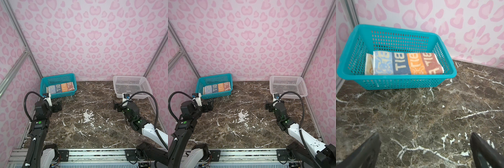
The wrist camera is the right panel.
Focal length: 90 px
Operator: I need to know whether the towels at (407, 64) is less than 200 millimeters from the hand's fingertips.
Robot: No.
